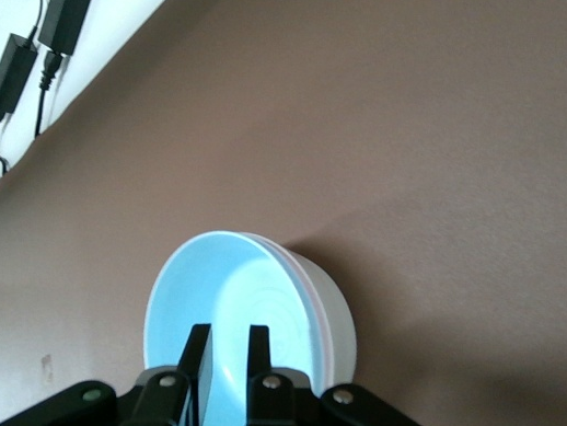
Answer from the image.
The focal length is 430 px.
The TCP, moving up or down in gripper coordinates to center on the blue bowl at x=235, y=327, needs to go 33 millimetres down.
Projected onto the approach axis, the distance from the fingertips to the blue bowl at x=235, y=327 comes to 96 millimetres.
